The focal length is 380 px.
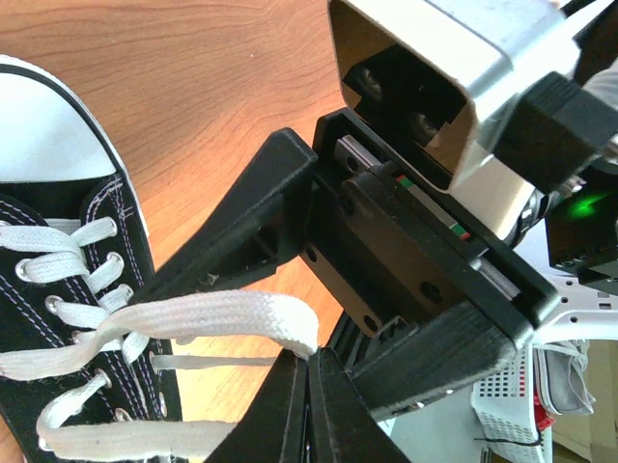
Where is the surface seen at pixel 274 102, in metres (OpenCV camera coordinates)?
(-0.027, -0.117, 0.338)

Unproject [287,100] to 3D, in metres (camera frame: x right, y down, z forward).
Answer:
(-0.017, -0.124, 0.353)

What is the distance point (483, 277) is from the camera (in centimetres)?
10.6

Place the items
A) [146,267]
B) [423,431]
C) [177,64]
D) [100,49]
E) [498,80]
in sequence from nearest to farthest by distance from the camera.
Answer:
[498,80], [146,267], [100,49], [177,64], [423,431]

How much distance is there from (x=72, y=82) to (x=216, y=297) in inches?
7.31

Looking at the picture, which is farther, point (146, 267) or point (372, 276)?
point (146, 267)

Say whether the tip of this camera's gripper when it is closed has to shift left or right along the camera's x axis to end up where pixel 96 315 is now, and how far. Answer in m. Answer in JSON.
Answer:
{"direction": "left", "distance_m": 0.081}

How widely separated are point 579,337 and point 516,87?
0.36m

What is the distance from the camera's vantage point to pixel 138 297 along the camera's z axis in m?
0.12

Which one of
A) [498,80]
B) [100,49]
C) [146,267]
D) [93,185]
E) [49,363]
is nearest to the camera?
[498,80]

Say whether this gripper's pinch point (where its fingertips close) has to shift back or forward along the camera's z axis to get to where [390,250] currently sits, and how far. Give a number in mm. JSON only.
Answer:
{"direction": "forward", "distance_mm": 25}

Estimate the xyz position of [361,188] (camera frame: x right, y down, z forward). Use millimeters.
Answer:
(18, -14, 118)

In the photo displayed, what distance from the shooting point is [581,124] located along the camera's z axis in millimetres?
65

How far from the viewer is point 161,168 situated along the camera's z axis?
0.24 m

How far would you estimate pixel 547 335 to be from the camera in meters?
0.35

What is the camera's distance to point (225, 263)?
0.14 m

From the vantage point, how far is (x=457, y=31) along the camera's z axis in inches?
2.63

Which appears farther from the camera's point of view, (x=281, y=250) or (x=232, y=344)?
(x=232, y=344)

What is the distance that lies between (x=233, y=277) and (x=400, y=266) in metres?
0.06

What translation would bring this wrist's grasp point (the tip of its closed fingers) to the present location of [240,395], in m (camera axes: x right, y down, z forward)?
(-0.047, 0.083, 0.176)

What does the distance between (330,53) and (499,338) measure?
0.41 meters

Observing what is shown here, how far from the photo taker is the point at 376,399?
9.7 cm

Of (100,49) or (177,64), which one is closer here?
(100,49)

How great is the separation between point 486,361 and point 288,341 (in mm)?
53

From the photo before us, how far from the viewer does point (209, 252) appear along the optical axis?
4.74 inches

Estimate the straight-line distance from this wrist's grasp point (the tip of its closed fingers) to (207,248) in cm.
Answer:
4.9

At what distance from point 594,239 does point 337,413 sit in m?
0.17
